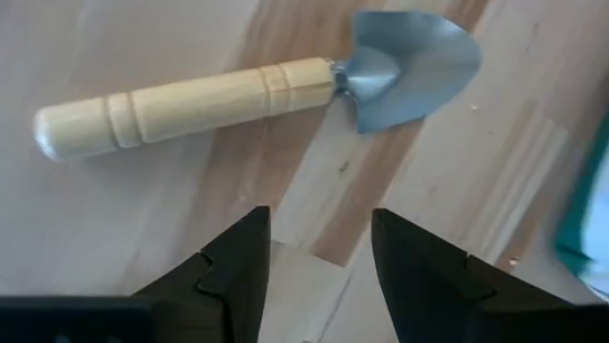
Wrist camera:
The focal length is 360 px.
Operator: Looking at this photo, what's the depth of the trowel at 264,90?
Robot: ~119 mm.
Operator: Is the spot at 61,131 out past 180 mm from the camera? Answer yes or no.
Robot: No.
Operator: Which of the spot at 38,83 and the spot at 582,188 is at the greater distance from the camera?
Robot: The spot at 582,188.
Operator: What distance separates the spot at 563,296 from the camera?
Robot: ~232 mm.
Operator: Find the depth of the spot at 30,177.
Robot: ~114 mm.
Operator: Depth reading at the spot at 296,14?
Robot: ~131 mm.
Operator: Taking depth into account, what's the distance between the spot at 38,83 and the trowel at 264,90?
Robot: ~71 mm.
